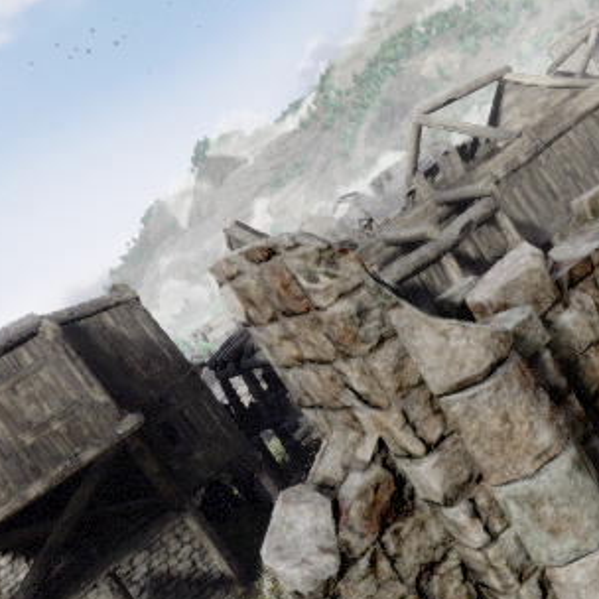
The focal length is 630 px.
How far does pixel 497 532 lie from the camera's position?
3.71m

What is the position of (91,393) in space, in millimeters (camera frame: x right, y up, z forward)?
(-4472, -2109, 14231)

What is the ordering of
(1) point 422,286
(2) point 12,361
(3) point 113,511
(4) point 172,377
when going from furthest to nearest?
(1) point 422,286 > (4) point 172,377 > (3) point 113,511 > (2) point 12,361

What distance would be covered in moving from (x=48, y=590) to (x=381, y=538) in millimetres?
14180

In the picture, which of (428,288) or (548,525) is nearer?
(548,525)

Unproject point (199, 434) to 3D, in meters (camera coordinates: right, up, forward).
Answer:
(-2.61, -3.69, 17.11)

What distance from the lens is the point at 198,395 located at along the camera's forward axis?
1733 centimetres

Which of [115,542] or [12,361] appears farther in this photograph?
[115,542]

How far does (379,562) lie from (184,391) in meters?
14.0

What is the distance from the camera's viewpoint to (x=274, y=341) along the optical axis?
435 centimetres

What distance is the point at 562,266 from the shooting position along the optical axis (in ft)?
16.2

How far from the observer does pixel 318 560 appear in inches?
141

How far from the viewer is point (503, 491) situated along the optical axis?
3.69 meters

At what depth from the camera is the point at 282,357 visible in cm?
440

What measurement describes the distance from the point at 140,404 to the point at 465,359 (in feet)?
46.9

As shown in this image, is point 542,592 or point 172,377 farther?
point 172,377

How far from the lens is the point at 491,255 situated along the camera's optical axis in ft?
64.9

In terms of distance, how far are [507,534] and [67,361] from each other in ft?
40.1

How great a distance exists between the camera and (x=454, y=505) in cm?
361

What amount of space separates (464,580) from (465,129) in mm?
21874

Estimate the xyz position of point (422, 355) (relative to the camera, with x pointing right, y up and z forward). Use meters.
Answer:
(0.73, -0.34, 3.61)

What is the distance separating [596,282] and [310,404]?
2491 mm

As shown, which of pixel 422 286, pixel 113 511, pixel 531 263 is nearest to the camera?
pixel 531 263
